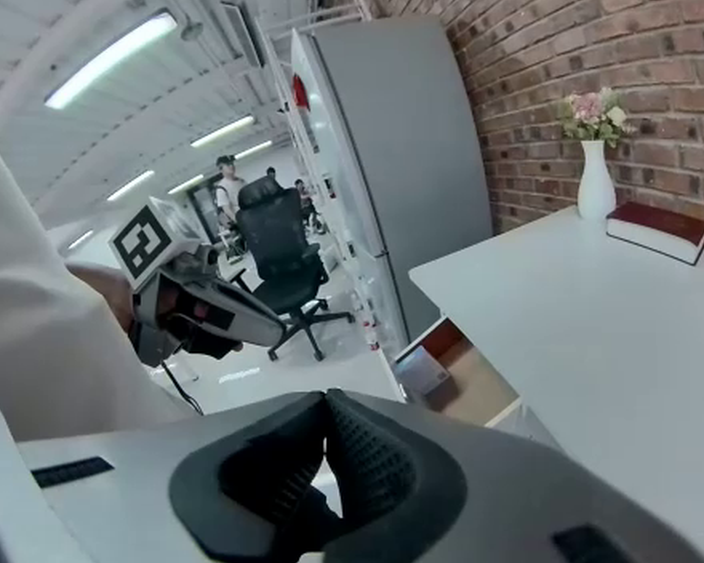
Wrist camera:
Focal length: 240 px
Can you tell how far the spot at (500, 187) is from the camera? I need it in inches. The camera sees the spot at (500, 187) at a depth of 39.2 inches.
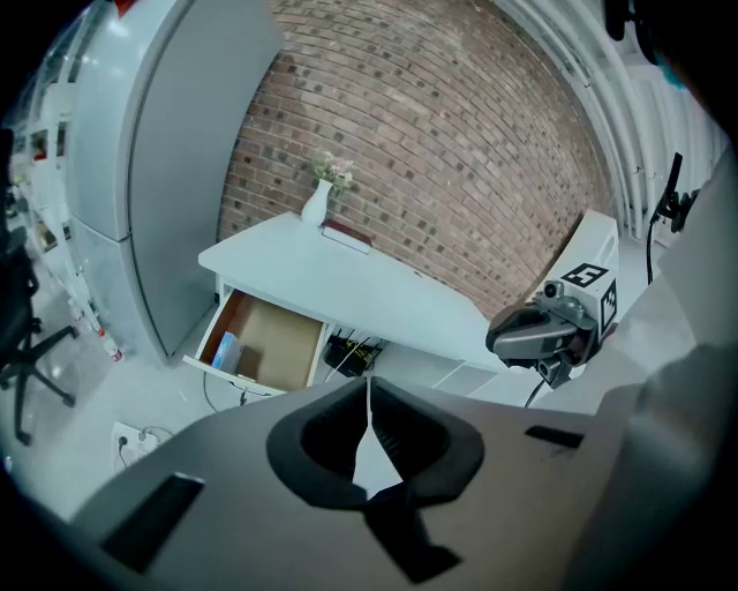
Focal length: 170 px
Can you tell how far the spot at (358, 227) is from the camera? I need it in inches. The camera sees the spot at (358, 227) at a depth of 36.4 inches.
